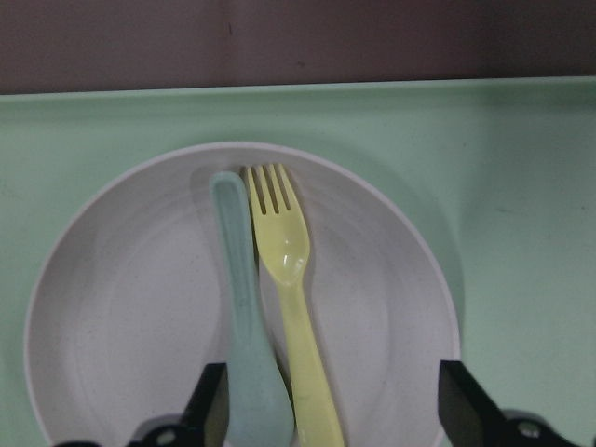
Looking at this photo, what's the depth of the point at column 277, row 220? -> 205 mm
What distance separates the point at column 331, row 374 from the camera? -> 224 mm
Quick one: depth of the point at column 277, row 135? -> 213 mm
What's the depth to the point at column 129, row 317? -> 217 mm
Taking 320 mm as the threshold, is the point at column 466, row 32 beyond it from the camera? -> no
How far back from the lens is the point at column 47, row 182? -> 214 mm
